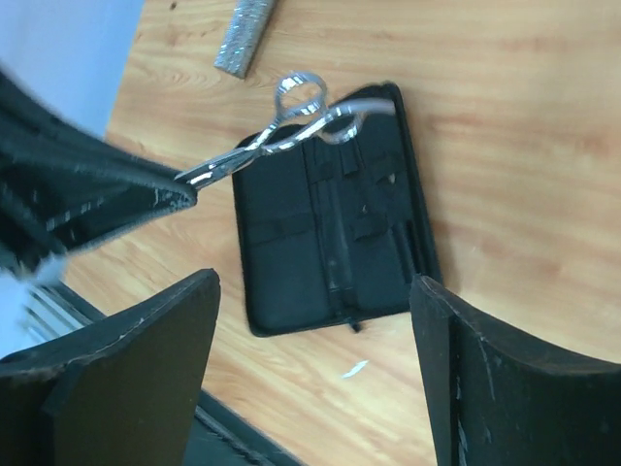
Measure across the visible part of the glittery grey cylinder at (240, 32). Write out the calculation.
Physical size ≈ 3.8 cm
Edges: (229, 27), (259, 40)
Size in pixels = √((259 - 229)² + (40 - 27)²) = 33 px
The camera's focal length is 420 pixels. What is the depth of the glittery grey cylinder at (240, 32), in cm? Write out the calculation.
Distance from the camera = focal length × physical size / size in pixels = 420 × 3.8 / 33 = 48.4 cm
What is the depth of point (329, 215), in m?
0.429
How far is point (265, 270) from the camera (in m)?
0.443
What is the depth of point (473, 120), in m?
0.375
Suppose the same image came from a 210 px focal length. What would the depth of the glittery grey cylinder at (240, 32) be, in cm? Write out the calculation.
Distance from the camera = focal length × physical size / size in pixels = 210 × 3.8 / 33 = 24.2 cm
